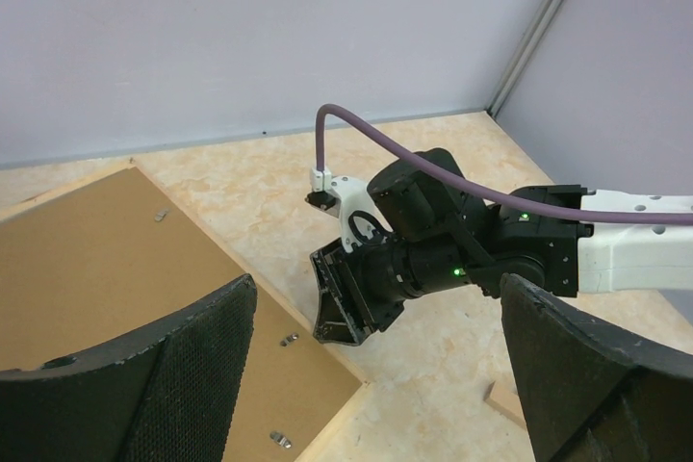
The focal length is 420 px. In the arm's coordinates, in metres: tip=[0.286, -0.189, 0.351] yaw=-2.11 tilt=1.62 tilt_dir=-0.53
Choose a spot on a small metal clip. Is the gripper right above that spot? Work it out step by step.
Small metal clip: pixel (279, 438)
Where the gripper would land: below the picture
Offset right in the picture ≈ -0.013 m
Offset up in the picture ≈ 0.039 m
Picture right, in the arm's axes = (cos(yaw), sin(yaw)) = (cos(-2.11), sin(-2.11)) = (-0.513, -0.858)
Picture up, in the arm's axes = (-sin(yaw), cos(yaw)) = (0.858, -0.513)
Move = offset right × picture right + offset up × picture up = -0.013 × (-0.513, -0.858) + 0.039 × (0.858, -0.513) = (0.040, -0.009) m
Goal = tip + move = (0.286, -0.189) + (0.040, -0.009) = (0.326, -0.198) m
Distance to move = √(0.040² + (-0.009)²) = 0.041 m
Lined up (within 0.02 m)? 0.041 ≥ 0.02, so no
